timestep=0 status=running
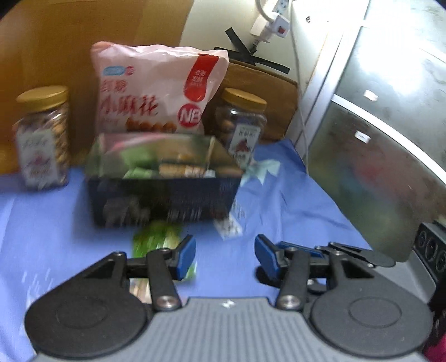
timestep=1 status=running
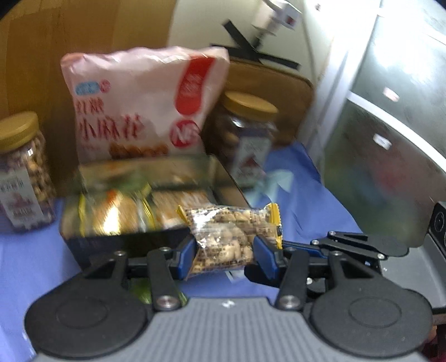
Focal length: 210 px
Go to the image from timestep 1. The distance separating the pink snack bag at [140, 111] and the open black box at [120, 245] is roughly 6 inches.
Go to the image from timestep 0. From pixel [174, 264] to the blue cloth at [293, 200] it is 14 inches.
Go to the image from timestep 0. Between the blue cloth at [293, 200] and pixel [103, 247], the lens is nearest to pixel [103, 247].
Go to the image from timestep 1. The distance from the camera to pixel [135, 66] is 8 inches.
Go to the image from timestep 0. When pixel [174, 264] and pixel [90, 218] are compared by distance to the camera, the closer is pixel [174, 264].
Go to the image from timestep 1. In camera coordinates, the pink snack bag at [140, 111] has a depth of 9 inches.
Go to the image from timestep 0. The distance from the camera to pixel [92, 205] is 8 inches.
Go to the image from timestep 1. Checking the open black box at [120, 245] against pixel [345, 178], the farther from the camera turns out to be pixel [345, 178].
